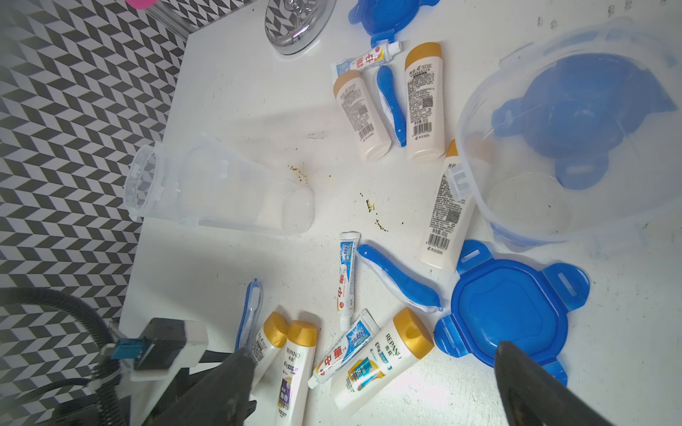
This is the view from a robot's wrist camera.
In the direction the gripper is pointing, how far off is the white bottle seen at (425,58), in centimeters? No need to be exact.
Approx. 24 cm.
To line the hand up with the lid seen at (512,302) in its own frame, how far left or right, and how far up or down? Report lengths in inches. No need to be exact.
Right by 5 in; down by 2 in.
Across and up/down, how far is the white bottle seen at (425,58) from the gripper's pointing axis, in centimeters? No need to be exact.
Right by 7 cm; up by 12 cm.
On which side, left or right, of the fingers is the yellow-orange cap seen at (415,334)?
Right.
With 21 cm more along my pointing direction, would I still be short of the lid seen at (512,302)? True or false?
False.
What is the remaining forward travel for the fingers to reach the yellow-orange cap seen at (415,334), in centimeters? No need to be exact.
Approx. 9 cm.
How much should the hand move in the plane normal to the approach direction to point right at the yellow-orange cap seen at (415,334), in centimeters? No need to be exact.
Right by 5 cm; down by 9 cm.
